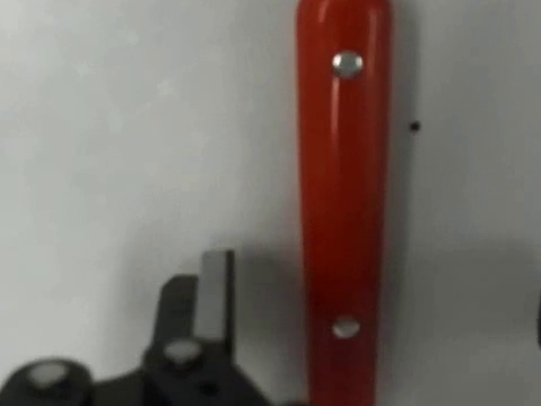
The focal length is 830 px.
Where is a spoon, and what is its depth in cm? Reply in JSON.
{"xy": [345, 178], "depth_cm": 15.3}
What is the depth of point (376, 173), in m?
0.15
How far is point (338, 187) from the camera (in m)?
0.15
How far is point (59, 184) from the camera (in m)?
0.17
